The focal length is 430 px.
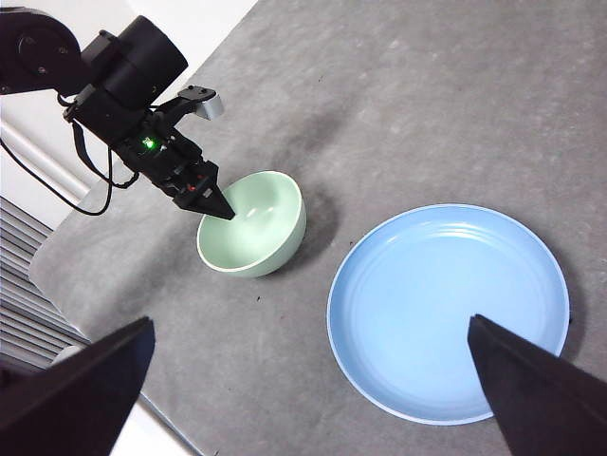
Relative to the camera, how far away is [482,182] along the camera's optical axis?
1.437ft

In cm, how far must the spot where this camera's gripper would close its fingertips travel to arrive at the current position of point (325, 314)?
31.2

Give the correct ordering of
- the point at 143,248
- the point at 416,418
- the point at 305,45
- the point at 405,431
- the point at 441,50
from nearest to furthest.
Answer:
1. the point at 416,418
2. the point at 405,431
3. the point at 441,50
4. the point at 143,248
5. the point at 305,45

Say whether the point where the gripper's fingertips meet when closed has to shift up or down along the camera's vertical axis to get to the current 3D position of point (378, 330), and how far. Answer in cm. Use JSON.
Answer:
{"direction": "down", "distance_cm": 6.4}

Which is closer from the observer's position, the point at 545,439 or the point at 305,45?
the point at 545,439

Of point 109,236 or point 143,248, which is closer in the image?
point 143,248

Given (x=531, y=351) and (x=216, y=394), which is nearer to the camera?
(x=531, y=351)

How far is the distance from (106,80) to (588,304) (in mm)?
444

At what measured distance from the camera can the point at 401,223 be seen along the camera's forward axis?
1.402 feet

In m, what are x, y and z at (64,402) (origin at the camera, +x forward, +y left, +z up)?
(0.085, 0.049, -0.035)

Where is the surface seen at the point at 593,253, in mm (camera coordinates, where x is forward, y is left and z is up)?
(357, -234, -22)

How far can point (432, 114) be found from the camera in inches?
20.54

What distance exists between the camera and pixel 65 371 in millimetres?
90

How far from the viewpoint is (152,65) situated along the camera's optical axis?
38.8 cm

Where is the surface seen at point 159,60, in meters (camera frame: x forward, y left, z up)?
(0.390, 0.137, 0.151)

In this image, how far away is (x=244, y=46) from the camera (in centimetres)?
84.0

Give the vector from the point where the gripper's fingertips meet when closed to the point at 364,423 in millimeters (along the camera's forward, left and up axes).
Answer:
(235, -44, -134)

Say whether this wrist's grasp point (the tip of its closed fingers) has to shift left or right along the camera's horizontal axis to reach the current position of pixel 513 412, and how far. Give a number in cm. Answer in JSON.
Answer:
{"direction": "right", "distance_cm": 4.6}

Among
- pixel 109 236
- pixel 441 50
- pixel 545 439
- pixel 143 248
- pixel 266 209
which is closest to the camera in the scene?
pixel 545 439

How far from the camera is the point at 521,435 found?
97 mm

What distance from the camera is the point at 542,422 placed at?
3.52 inches

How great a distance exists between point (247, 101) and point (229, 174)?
16.3cm

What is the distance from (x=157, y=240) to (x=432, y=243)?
1.283ft

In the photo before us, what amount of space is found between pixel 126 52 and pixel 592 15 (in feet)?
1.689

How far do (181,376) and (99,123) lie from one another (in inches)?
10.69

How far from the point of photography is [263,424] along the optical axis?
39.5cm

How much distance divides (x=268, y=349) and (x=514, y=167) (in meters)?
0.308
